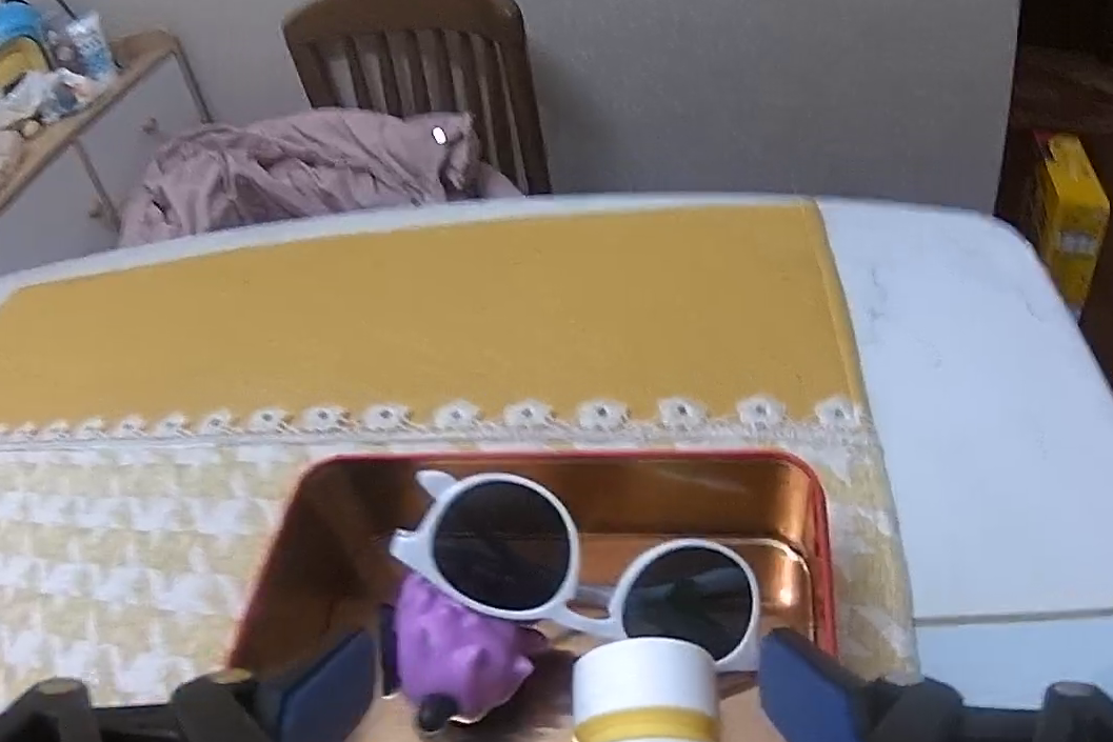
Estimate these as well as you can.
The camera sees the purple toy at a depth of 233 mm.
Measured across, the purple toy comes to 41 mm.
